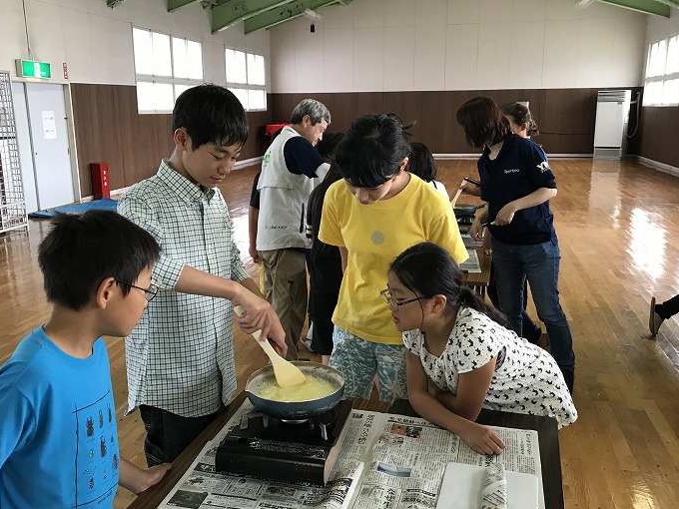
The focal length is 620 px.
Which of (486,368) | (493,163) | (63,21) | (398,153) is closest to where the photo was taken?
(486,368)

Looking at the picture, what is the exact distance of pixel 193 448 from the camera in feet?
4.40

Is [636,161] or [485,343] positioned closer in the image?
[485,343]

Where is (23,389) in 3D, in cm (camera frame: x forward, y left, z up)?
(97, 50, -22)

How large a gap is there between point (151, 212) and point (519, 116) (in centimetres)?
236

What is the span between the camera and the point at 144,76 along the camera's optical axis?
1125cm

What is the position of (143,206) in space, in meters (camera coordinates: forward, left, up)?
(1.55, 0.49, 0.12)

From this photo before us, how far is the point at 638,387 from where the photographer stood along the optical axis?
329 cm

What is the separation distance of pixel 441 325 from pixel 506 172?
154cm

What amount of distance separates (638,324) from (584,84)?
13430 mm

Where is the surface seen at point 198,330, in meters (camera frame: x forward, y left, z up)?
(1.63, 0.37, -0.20)

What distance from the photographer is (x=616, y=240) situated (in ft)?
22.4

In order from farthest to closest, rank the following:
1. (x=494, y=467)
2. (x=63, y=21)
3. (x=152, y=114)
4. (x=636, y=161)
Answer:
(x=636, y=161)
(x=152, y=114)
(x=63, y=21)
(x=494, y=467)

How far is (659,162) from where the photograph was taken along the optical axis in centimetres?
1391

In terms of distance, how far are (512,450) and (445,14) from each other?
16.4 m

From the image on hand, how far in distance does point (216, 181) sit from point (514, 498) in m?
1.04

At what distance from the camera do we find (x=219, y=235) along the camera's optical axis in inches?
67.8

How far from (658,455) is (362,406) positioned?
5.74 ft

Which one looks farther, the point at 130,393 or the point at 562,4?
the point at 562,4

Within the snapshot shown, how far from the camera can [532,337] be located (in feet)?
12.0

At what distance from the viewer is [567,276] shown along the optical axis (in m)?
5.41

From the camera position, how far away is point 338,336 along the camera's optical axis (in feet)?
6.74

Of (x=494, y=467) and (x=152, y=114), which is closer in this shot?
(x=494, y=467)
